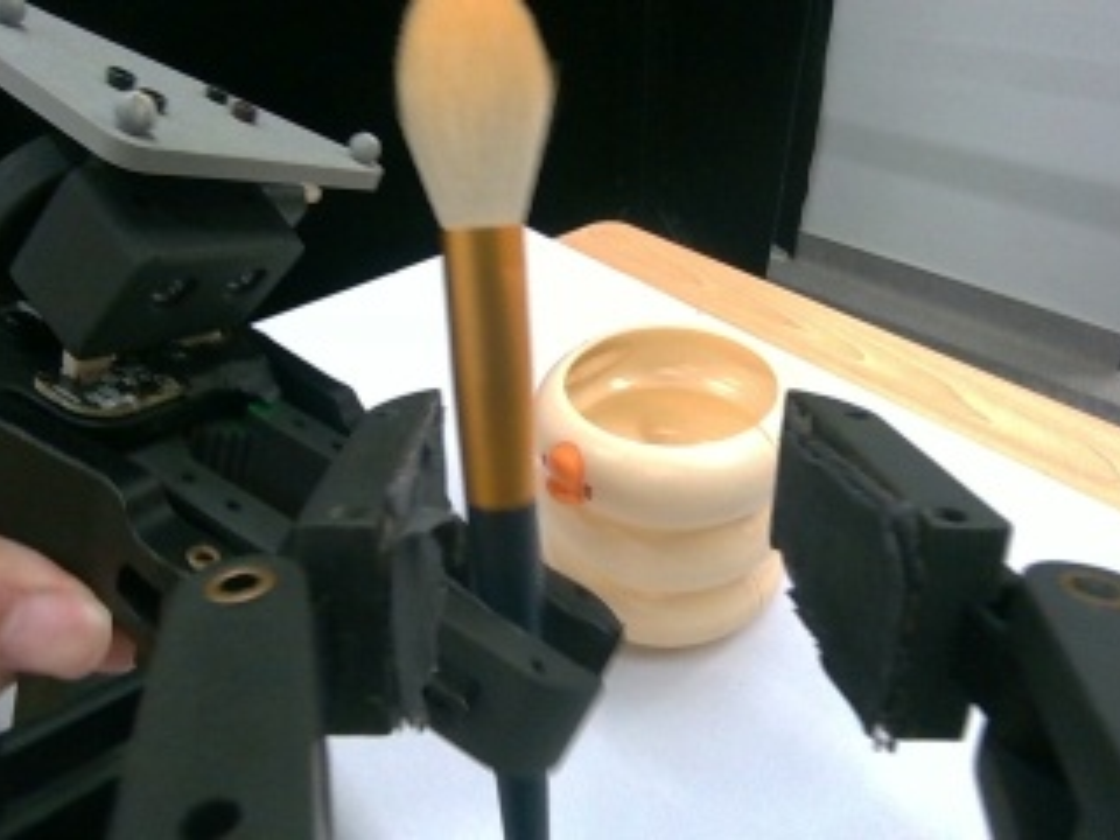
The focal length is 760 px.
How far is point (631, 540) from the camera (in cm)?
26.4
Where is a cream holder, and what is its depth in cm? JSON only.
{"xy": [663, 397], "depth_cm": 31.6}
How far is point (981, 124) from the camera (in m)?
1.492
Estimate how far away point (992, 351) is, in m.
1.544
